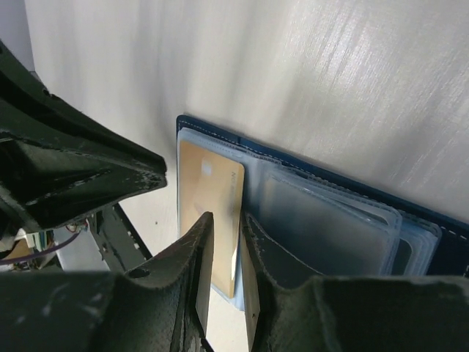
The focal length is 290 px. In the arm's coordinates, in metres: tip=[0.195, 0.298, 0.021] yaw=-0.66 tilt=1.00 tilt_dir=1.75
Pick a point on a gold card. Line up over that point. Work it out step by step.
Gold card: pixel (210, 177)
Where the gripper would land: (233, 215)
Offset right in the picture ≈ -0.018 m
Offset up in the picture ≈ 0.017 m
Picture right, in the arm's axes = (cos(yaw), sin(yaw)) = (cos(-0.66), sin(-0.66)) = (0.790, -0.613)
Picture up, in the arm's axes = (-sin(yaw), cos(yaw)) = (0.613, 0.790)
Move = offset right × picture right + offset up × picture up = -0.018 × (0.790, -0.613) + 0.017 × (0.613, 0.790) = (-0.004, 0.024) m
New position = tip + move = (0.195, 0.298) + (-0.004, 0.024) = (0.191, 0.322) m
Distance to move = √((-0.004)² + 0.024²) = 0.024 m
Lined up before the move (within 0.02 m)? 0.024 ≥ 0.02, so no
